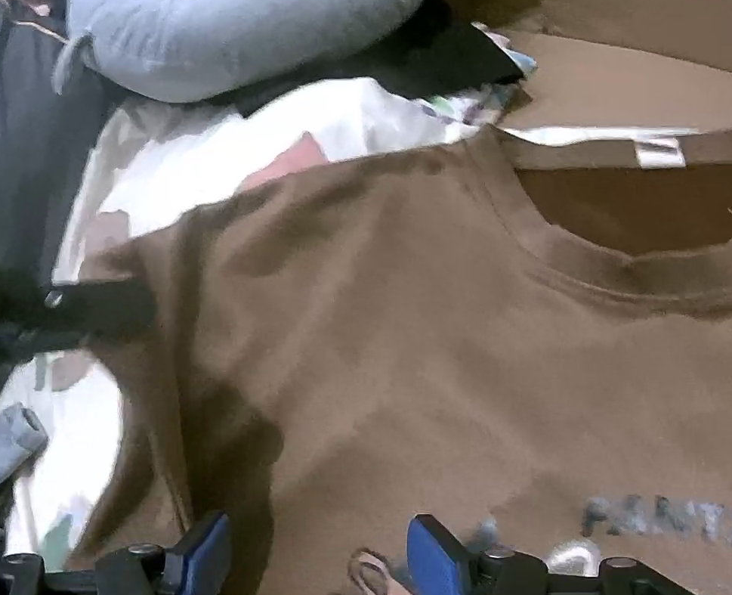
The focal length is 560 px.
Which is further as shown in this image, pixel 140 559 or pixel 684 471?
pixel 684 471

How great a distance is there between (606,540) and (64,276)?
0.443 m

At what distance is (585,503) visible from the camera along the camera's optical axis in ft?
0.630

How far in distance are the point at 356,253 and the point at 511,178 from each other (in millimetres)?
97

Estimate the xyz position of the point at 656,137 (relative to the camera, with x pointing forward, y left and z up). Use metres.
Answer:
(0.275, -0.161, 0.095)

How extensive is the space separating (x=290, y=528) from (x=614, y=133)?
0.288 metres

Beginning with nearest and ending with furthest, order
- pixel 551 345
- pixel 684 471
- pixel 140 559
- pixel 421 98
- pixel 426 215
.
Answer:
pixel 140 559 < pixel 684 471 < pixel 551 345 < pixel 426 215 < pixel 421 98

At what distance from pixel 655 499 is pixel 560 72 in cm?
33.0

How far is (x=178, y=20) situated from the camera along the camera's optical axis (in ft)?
1.138

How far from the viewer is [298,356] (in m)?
0.279

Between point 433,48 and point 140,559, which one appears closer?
point 140,559

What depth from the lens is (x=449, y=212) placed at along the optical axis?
297 mm

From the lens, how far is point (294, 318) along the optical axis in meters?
0.291

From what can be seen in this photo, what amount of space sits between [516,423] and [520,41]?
1.131 ft

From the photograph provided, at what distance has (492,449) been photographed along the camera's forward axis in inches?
8.66

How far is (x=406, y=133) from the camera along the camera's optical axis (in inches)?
13.44

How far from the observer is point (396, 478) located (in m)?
0.228

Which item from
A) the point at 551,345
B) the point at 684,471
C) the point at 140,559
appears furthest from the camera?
the point at 551,345

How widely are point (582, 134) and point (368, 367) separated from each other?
19.8 centimetres

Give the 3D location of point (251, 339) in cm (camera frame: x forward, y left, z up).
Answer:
(29.2, 6.0, -2.2)

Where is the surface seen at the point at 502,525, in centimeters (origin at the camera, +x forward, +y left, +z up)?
(20.0, -5.5, -8.7)

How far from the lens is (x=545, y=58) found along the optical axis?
412 millimetres

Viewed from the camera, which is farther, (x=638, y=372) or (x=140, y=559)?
(x=638, y=372)
